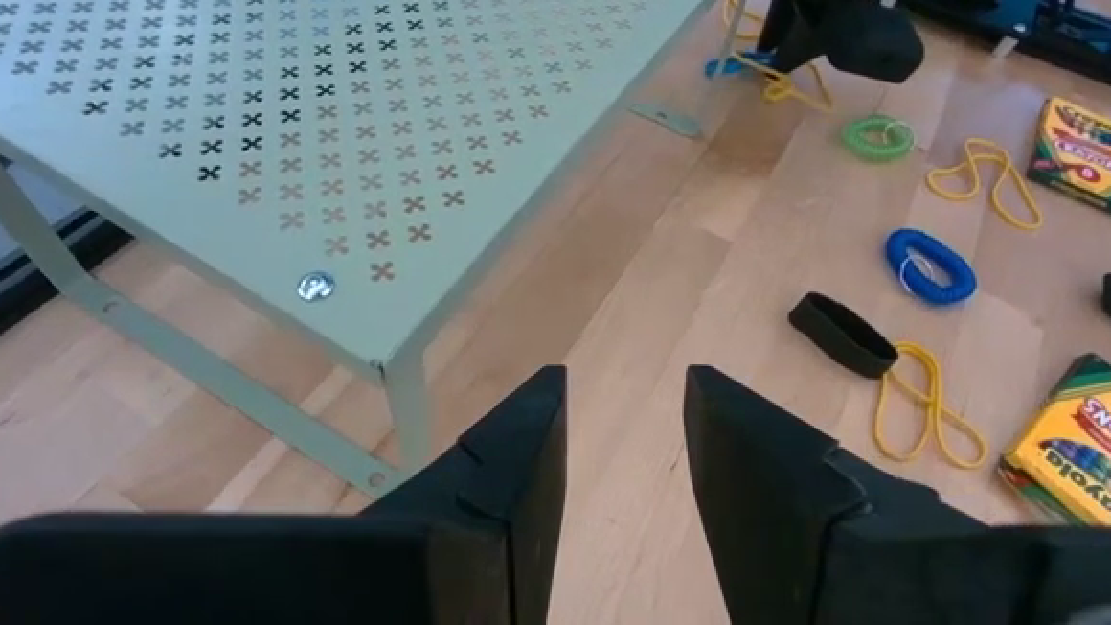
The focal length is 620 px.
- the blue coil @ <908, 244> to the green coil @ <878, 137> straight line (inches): 4.1
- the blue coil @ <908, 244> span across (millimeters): 57
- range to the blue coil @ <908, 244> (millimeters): 397
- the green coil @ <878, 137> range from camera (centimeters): 45.9
